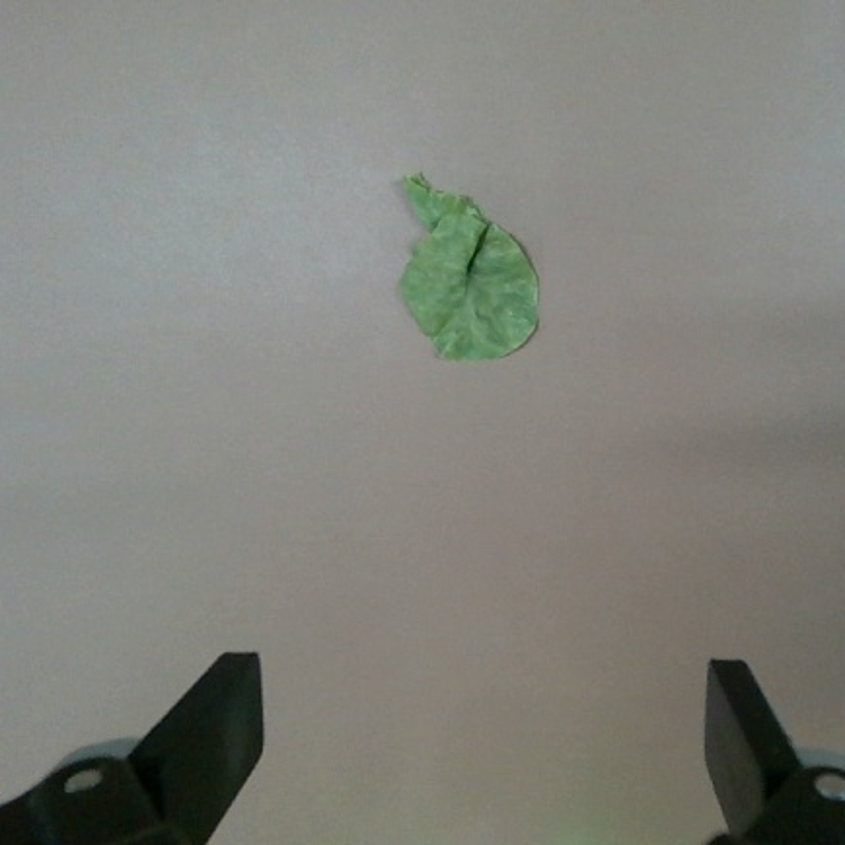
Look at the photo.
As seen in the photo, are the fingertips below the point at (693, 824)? no
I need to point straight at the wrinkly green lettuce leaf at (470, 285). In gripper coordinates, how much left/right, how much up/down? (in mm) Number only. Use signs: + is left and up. [39, 122]
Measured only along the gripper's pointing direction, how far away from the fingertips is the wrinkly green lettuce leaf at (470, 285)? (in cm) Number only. 42.9
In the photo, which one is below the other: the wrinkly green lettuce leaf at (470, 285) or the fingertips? the fingertips
